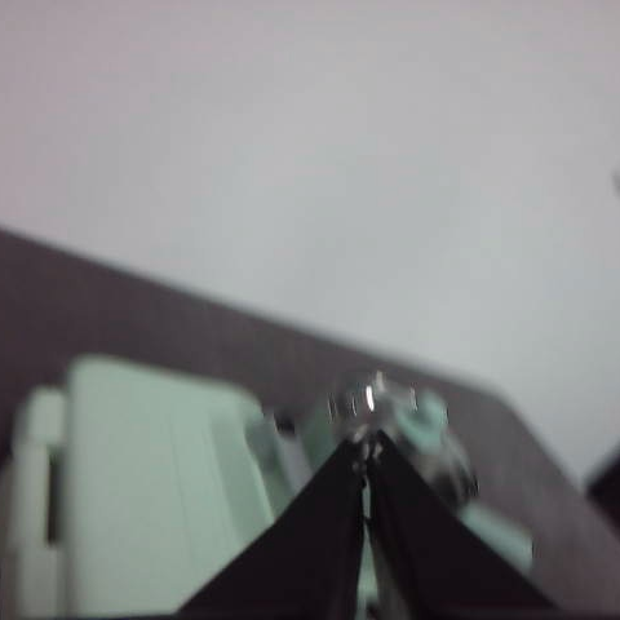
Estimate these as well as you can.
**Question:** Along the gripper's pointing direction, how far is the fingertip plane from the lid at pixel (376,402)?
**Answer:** 15.1in

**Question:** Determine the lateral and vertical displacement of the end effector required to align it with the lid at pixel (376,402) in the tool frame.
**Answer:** 0.3in right / 8.1in down

